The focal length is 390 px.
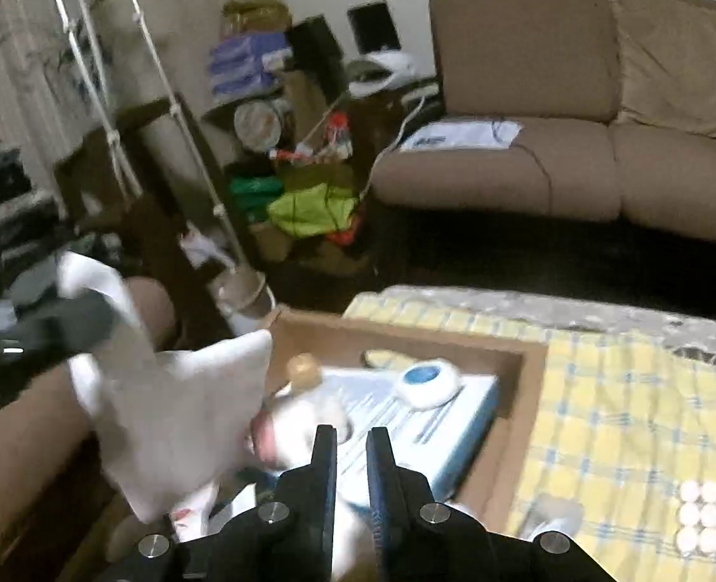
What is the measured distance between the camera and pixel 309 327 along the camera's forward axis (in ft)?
1.044

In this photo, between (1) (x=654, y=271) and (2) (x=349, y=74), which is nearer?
(1) (x=654, y=271)

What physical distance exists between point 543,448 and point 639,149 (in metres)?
0.853

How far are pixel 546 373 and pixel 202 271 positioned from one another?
100.4 cm

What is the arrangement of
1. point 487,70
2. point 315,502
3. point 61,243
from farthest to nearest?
point 487,70 → point 61,243 → point 315,502

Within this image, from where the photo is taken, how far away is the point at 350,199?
1169 millimetres

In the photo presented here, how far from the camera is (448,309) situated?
419 millimetres

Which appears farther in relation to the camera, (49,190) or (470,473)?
(49,190)

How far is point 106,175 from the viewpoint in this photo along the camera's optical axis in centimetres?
83.7

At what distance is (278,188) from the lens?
53.94 inches

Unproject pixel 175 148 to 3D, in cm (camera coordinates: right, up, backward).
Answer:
(-68.2, 55.7, -130.7)

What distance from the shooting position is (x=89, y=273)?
0.118 metres

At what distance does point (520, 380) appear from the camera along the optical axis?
0.694ft

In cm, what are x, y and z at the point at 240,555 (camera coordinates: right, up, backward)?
(-2.2, -4.9, -5.9)

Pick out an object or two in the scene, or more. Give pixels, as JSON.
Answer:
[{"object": "white cloth", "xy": [179, 415]}, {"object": "cardboard box", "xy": [509, 421]}]

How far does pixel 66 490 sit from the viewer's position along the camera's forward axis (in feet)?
1.628

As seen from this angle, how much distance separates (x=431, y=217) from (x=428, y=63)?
83.0cm

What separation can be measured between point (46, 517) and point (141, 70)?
1440 millimetres
